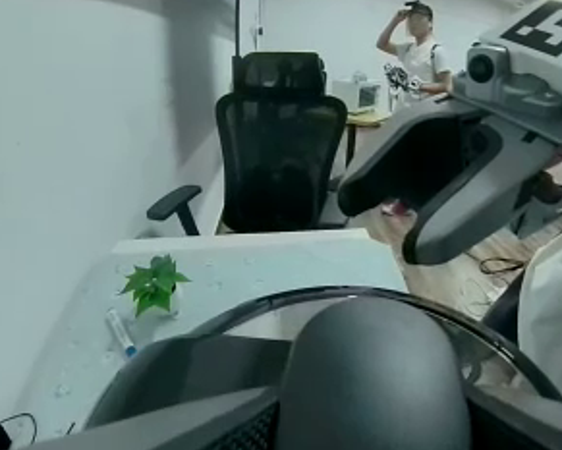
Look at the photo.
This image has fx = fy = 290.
If I'm looking through this camera, how far away is the surface at x=365, y=111? (Unit: centimeters)
Answer: 236.2 cm
In this photo, does the surface at x=157, y=170 lie less than 180 cm from the point the shot was taken from?
Answer: yep
Guess how far the surface at x=174, y=186 is from the lens. (Unit: centimeters)
Answer: 134.7 cm
Ranking the surface at x=138, y=290 and the surface at x=462, y=429 by distance from the camera, which comes out farther?
Answer: the surface at x=138, y=290
